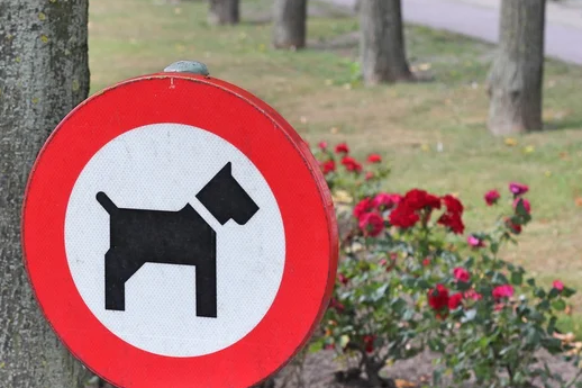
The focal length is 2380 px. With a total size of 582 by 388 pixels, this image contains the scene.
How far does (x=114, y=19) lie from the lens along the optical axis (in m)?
44.9

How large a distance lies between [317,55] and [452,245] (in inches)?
919

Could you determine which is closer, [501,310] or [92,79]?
[501,310]

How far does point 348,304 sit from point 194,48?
86.0 feet

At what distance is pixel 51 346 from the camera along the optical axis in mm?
5225

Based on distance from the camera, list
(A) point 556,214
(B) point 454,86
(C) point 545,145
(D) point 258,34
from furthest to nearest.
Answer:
(D) point 258,34
(B) point 454,86
(C) point 545,145
(A) point 556,214

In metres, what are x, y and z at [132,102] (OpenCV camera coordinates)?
(-0.28, -0.16, 4.16)

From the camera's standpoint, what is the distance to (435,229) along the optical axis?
13283 mm

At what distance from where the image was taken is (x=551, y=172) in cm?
1783

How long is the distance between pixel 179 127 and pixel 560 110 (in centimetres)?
1924

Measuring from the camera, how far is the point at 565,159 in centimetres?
1871

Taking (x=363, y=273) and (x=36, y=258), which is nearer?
(x=36, y=258)

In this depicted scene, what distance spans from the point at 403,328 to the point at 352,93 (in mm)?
17641

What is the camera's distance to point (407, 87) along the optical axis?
88.0 feet

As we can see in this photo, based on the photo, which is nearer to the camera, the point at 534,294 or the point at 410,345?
the point at 534,294

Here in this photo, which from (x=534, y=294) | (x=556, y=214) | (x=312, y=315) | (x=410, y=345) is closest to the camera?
(x=312, y=315)

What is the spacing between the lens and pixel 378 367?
9341 millimetres

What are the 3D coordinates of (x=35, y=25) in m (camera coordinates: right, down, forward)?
(-0.54, -0.35, 5.00)

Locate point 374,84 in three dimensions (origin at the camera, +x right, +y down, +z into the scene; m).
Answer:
(0.96, -1.25, 27.28)

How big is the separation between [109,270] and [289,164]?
1.49 ft

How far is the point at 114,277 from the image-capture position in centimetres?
425

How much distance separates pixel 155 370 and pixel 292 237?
0.41 meters

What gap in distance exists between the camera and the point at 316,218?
13.1ft
